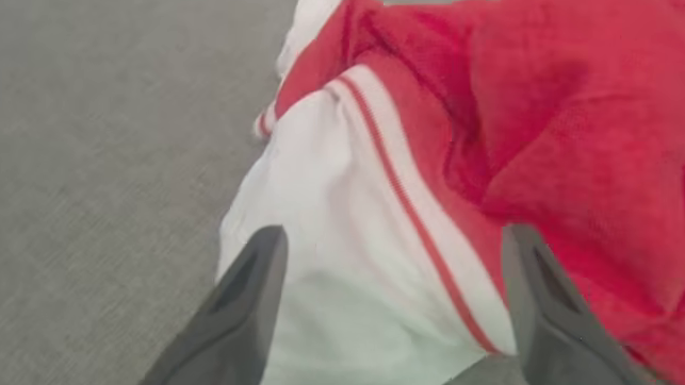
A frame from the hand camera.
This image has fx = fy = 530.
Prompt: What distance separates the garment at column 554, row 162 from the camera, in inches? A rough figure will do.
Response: 5 inches

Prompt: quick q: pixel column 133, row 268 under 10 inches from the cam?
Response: Yes

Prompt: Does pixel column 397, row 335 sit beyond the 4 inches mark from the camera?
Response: Yes

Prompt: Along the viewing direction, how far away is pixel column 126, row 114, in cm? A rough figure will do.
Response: 21 centimeters

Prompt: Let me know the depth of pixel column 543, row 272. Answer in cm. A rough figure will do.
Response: 9 centimeters

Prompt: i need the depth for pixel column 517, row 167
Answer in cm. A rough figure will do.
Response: 14 centimeters

